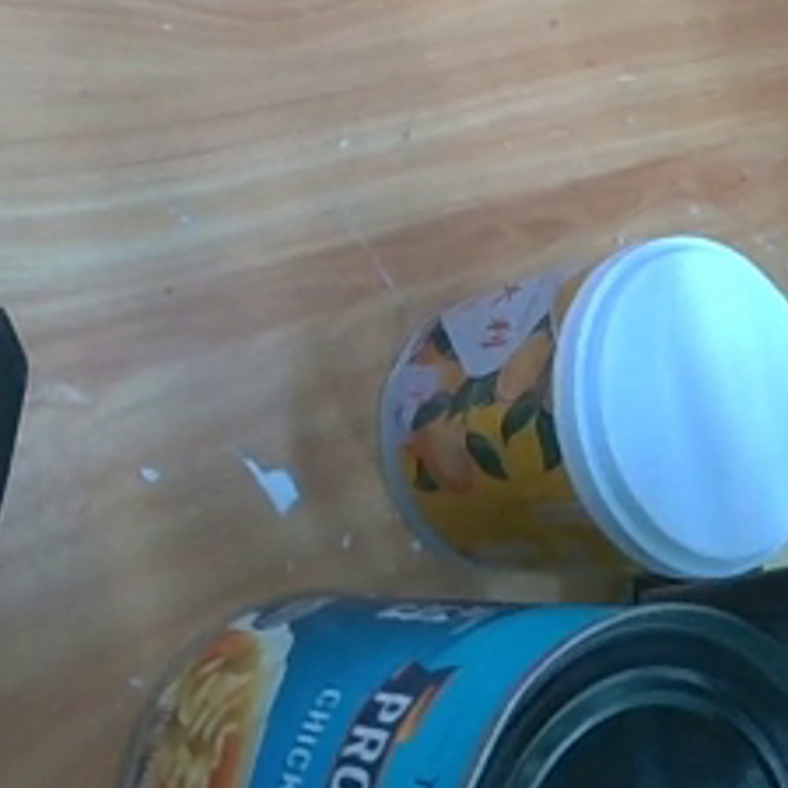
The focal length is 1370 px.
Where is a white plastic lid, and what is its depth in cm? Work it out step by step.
Pixel: (688, 358)
Edges: (684, 239), (684, 576)
Span in the image = 576 - 239 = 337 px
Real span ≈ 6.4 cm
Distance = focal length * real span / span in the image = 1370 * 6.4 / 337 = 26.0 cm
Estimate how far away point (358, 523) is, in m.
0.300
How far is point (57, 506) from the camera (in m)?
0.265
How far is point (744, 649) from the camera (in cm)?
22.6
